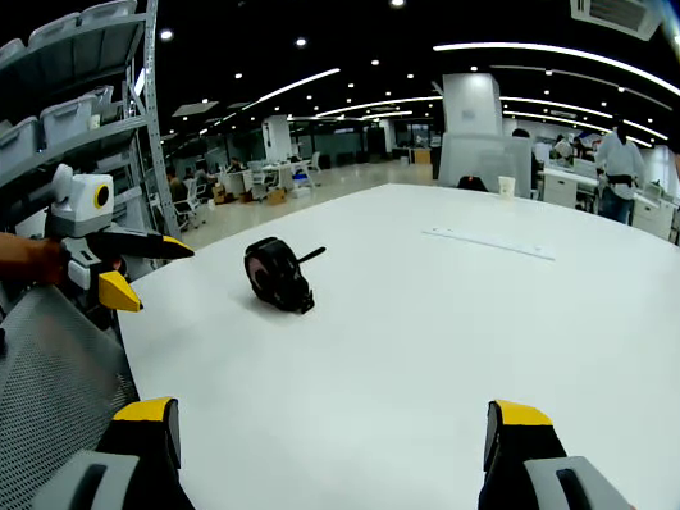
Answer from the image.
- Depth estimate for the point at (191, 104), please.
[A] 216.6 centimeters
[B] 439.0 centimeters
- B
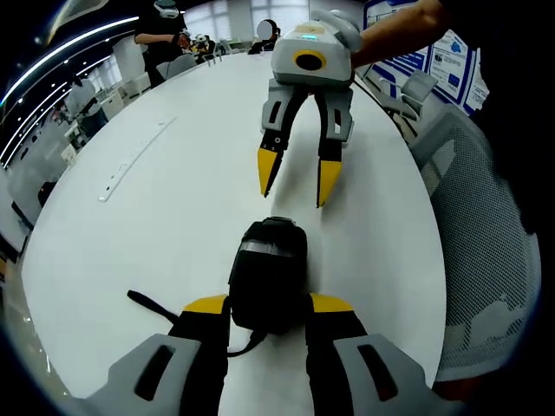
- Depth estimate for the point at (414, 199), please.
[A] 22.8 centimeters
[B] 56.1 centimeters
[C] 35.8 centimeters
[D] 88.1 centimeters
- A
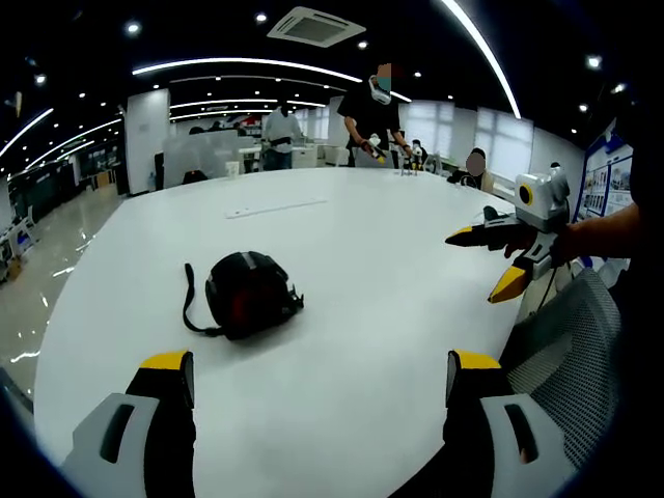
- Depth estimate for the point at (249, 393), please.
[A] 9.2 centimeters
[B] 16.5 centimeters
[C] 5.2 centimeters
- B
